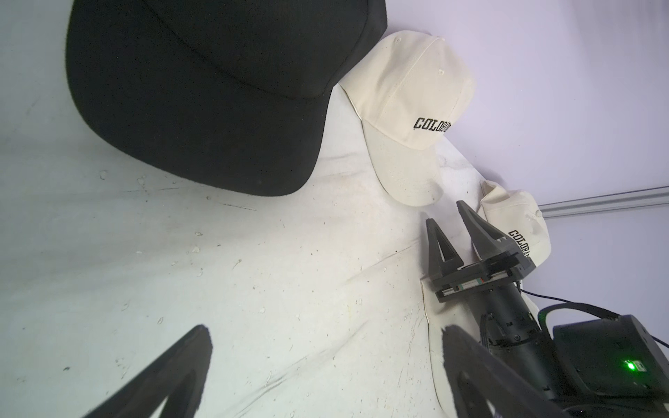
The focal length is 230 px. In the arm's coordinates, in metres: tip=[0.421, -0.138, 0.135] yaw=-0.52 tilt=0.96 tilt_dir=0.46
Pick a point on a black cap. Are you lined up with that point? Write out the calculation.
Black cap: pixel (203, 83)
Going straight down, the gripper lands at: (237, 310)
Error right in the picture: about -0.050 m
Error up in the picture: about 0.142 m
Picture right, in the arm's axes = (cos(yaw), sin(yaw)) = (cos(-0.52), sin(-0.52)) = (0.868, -0.497)
Picture up, in the arm's axes = (-sin(yaw), cos(yaw)) = (0.497, 0.868)
Move = error right * picture right + error up * picture up = -0.050 * (0.868, -0.497) + 0.142 * (0.497, 0.868) = (0.027, 0.148) m
New position = tip + move = (0.421, -0.138) + (0.027, 0.148) = (0.448, 0.010) m
Distance to move = sqrt(0.027^2 + 0.148^2) = 0.150 m
Lined up (within 0.02 m)? 0.150 >= 0.02, so no
